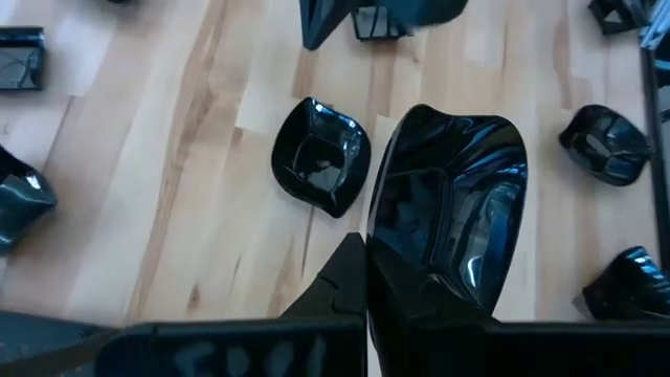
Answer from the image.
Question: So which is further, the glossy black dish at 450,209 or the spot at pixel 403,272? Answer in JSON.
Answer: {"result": "glossy black dish at 450,209"}

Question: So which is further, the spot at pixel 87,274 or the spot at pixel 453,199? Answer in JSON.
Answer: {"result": "spot at pixel 87,274"}

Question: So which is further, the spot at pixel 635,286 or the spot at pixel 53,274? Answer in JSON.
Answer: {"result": "spot at pixel 635,286"}

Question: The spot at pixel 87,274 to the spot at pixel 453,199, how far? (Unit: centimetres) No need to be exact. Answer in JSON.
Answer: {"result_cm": 29}

